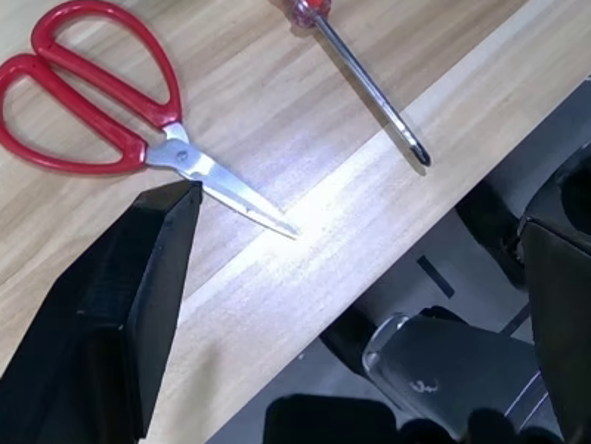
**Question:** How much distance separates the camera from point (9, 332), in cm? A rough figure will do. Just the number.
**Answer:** 28

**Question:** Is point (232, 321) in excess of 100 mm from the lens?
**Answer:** Yes

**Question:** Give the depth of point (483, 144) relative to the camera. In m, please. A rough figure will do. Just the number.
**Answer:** 0.29

